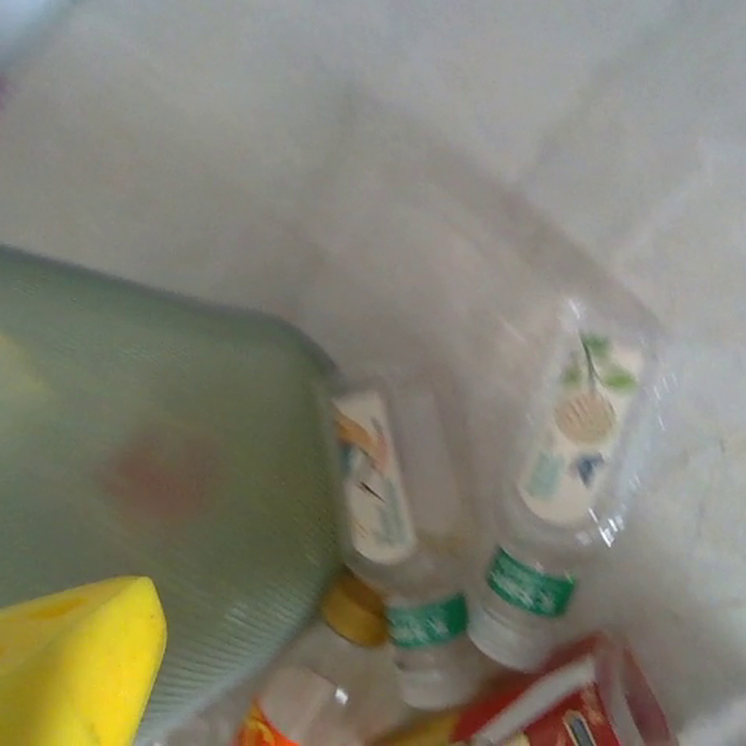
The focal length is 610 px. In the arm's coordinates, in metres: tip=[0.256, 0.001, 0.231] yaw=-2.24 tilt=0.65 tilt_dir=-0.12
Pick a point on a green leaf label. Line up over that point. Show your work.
Green leaf label: at (435, 622)
Spot straight below the gripper: (616, 489)
Gap right in the picture ≈ -0.085 m
Gap up in the picture ≈ -0.065 m
Picture right, in the arm's axes = (cos(yaw), sin(yaw)) = (cos(-2.24), sin(-2.24)) = (-0.620, -0.784)
Picture up, in the arm's axes = (-sin(yaw), cos(yaw)) = (0.784, -0.620)
Move = gap right · picture right + gap up · picture up = -0.085 · (-0.620, -0.784) + (-0.065) · (0.784, -0.620) = (0.002, 0.107) m
Target = tip + move = (0.256, 0.001) + (0.002, 0.107) = (0.258, 0.108) m
Length of the move = √(0.002² + 0.107²) = 0.107 m
Lined up already (within 0.02 m)? 0.107 ≥ 0.02, so no
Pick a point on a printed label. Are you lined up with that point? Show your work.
Printed label: at (384, 536)
Spot straight below the gripper: (616, 489)
Gap right in the picture ≈ -0.103 m
Gap up in the picture ≈ -0.023 m
Picture right, in the arm's axes = (cos(yaw), sin(yaw)) = (cos(-2.24), sin(-2.24)) = (-0.620, -0.784)
Picture up, in the arm's axes = (-sin(yaw), cos(yaw)) = (0.784, -0.620)
Move = gap right · picture right + gap up · picture up = -0.103 · (-0.620, -0.784) + (-0.023) · (0.784, -0.620) = (0.046, 0.095) m
Target = tip + move = (0.256, 0.001) + (0.046, 0.095) = (0.302, 0.096) m
Length of the move = √(0.046² + 0.095²) = 0.106 m
Lined up (within 0.02 m)? 0.106 ≥ 0.02, so no
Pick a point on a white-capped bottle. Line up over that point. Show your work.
White-capped bottle: at (571, 485)
Spot straight below the gripper: (616, 489)
Gap right in the picture ≈ -0.017 m
Gap up in the picture ≈ 0.002 m
Picture right, in the arm's axes = (cos(yaw), sin(yaw)) = (cos(-2.24), sin(-2.24)) = (-0.620, -0.784)
Picture up, in the arm's axes = (-sin(yaw), cos(yaw)) = (0.784, -0.620)
Move = gap right · picture right + gap up · picture up = -0.017 · (-0.620, -0.784) + 0.002 · (0.784, -0.620) = (0.012, 0.012) m
Target = tip + move = (0.256, 0.001) + (0.012, 0.012) = (0.268, 0.013) m
Length of the move = √(0.012² + 0.012²) = 0.017 m
Lined up already (within 0.02 m)? 0.017 < 0.02, so yes
